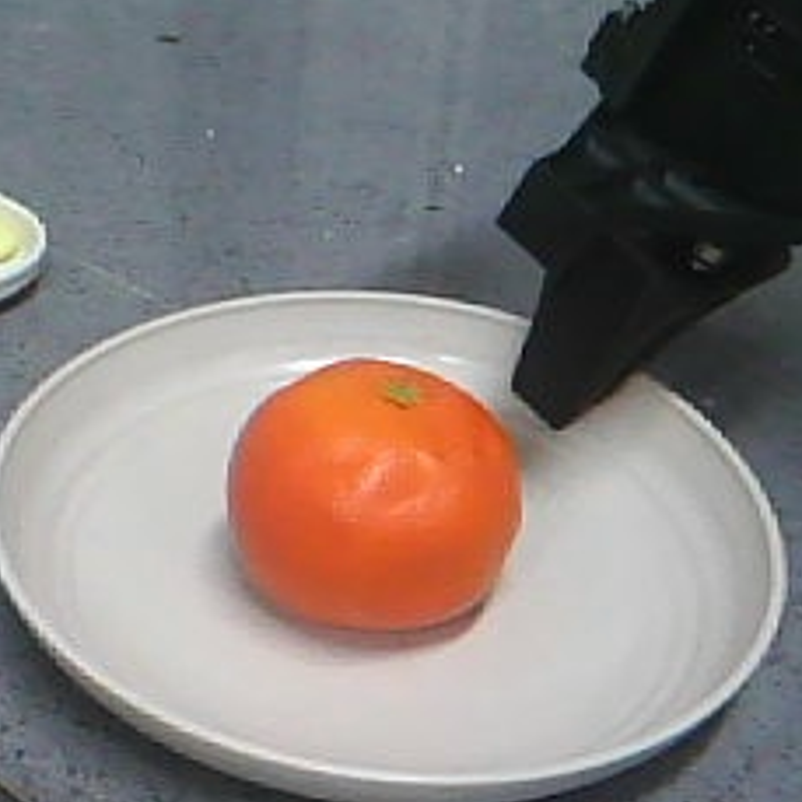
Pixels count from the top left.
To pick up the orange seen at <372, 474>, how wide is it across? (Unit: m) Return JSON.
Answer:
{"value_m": 0.072}
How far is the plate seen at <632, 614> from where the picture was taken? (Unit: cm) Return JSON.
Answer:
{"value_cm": 44.3}
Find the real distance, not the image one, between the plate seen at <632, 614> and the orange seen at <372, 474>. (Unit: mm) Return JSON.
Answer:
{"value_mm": 84}
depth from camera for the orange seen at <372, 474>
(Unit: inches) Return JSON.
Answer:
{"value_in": 16.1}
